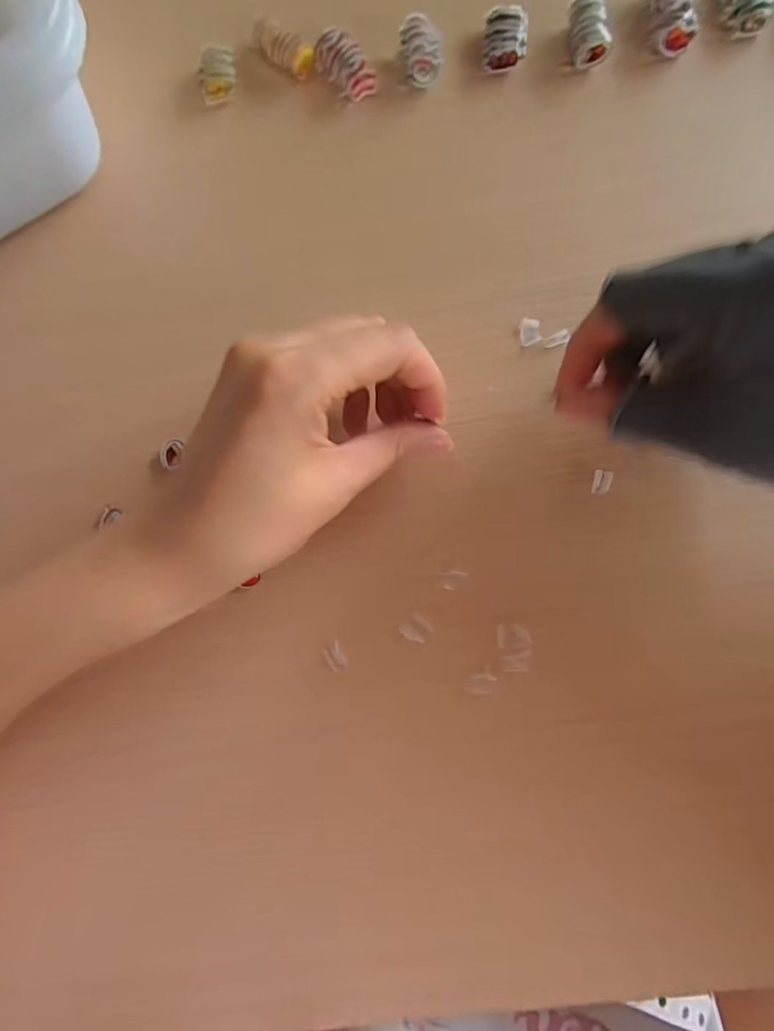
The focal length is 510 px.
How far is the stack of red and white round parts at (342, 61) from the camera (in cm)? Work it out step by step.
Opposite edges: (321, 33), (373, 94)
True size ≈ 3.9 cm
Size in the image = √((373 − 321)² + (94 − 33)²) = 80 px
Distance = focal length × true size / size in the image = 510 × 3.9 / 80 = 24.9 cm
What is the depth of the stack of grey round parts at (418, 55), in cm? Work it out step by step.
Opposite edges: (418, 12), (423, 89)
True size ≈ 3.8 cm
Size in the image = √((423 − 418)² + (89 − 12)²) = 77 px
Distance = focal length × true size / size in the image = 510 × 3.8 / 77 = 25.2 cm
